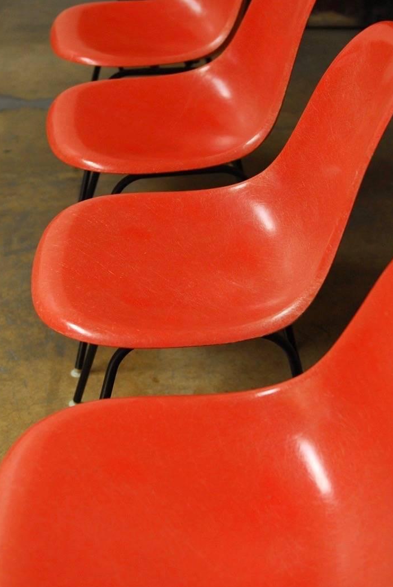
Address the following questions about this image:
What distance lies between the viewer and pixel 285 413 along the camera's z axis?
1.14m

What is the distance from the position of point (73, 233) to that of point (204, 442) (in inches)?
23.5

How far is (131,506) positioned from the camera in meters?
1.06

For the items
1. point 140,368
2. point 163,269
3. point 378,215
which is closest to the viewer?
point 163,269

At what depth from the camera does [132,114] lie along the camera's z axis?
2187 mm

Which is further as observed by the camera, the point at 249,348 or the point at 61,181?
the point at 61,181

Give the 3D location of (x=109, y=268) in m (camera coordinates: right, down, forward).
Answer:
(-0.15, -0.04, 1.52)

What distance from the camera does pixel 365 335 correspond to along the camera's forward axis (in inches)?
41.0

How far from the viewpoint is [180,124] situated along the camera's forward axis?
218 centimetres

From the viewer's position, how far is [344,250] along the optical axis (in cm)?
268

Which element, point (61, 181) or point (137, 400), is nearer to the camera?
point (137, 400)

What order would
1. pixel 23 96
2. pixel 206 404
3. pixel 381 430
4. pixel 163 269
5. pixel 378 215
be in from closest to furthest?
1. pixel 381 430
2. pixel 206 404
3. pixel 163 269
4. pixel 378 215
5. pixel 23 96

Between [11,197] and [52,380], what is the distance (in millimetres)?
1039

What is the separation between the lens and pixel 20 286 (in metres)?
2.47

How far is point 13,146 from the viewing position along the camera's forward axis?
333cm

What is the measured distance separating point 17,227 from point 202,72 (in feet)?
2.75

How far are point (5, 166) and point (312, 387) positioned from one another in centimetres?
228

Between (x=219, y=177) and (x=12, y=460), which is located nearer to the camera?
(x=12, y=460)

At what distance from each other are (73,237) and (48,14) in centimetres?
359

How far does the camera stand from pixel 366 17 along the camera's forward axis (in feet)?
15.2

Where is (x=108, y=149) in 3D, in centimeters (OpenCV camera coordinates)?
(-20, -33, 200)

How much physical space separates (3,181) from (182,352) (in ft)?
3.90

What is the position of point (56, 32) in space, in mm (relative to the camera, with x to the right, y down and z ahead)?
(-445, -830, 2773)
